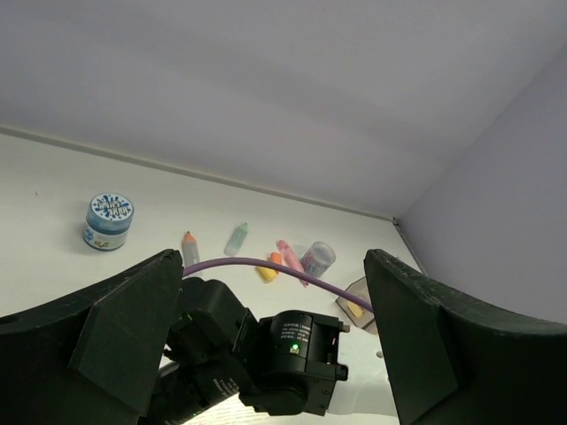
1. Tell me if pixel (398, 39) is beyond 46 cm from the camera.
Yes
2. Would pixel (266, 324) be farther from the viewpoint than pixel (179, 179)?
No
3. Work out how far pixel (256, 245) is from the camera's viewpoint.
72.5 cm
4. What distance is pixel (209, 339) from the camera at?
27.7 cm
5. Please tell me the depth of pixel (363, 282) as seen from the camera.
73.0 cm
